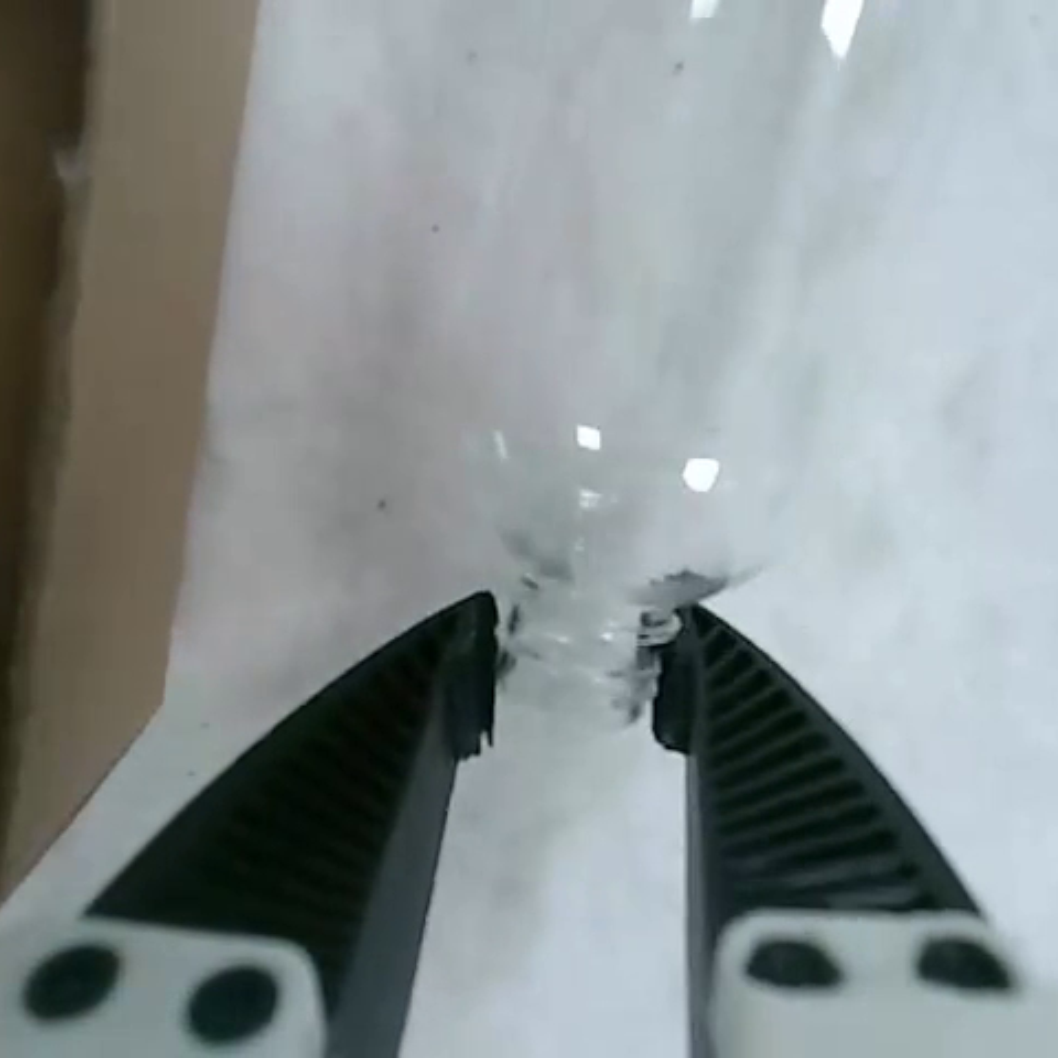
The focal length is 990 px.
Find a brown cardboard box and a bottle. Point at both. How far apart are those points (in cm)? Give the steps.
Brown cardboard box: pixel (27, 391), depth ~ 14.3 cm
Bottle: pixel (693, 155), depth ~ 14.2 cm
Offset in the image plane ~ 10.1 cm
Depth offset = 14.3 - 14.2 = 0.1 cm
Distance = sqrt(offset in the image plane**2 + depth offset**2) = sqrt(10.1**2 + 0.1**2) = 10.1 cm
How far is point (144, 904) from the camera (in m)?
0.083
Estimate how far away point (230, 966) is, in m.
0.075
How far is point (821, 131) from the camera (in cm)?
14.5
